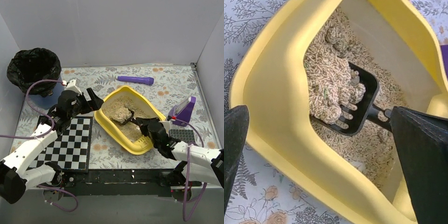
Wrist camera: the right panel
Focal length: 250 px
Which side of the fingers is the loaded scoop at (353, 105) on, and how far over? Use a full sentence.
Taken left-right from the claw, the loaded scoop at (353, 105) is located 4.5 cm right.
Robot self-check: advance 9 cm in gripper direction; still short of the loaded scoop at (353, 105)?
Yes
